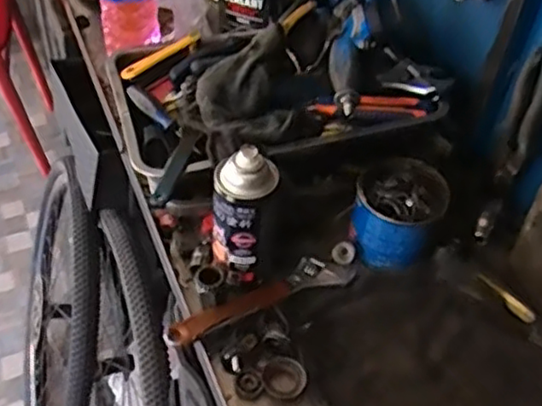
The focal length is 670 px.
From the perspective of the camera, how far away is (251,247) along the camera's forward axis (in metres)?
0.69

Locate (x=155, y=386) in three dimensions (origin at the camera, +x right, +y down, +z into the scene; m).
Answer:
(-0.175, 0.279, 1.014)

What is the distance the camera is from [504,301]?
2.466 ft

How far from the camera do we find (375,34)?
2.787 ft

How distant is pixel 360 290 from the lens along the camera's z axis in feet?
2.52

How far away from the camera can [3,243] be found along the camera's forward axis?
75.08 inches

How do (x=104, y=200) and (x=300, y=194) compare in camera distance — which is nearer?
(x=300, y=194)

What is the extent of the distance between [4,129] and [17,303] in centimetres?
75.1

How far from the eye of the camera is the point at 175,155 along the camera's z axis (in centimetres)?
75.6

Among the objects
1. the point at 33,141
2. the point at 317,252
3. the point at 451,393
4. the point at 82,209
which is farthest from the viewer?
the point at 33,141

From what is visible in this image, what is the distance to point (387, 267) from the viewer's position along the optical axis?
0.79 m

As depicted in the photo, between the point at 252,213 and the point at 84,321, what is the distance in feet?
2.31

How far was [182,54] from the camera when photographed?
0.92 meters

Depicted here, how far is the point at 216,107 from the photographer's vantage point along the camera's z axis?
782 millimetres

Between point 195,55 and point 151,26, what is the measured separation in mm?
102

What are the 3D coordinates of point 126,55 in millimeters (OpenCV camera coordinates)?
(-197, -203, 914)

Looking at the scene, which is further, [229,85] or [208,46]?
[208,46]

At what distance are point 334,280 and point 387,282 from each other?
62 millimetres

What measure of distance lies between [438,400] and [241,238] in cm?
25.4

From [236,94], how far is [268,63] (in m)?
0.06

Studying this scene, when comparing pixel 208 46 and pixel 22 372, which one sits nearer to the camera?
pixel 208 46

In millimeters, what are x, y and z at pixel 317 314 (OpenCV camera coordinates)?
(50, 121, 737)

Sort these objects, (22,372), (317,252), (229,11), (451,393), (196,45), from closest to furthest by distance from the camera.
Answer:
(451,393), (317,252), (196,45), (229,11), (22,372)
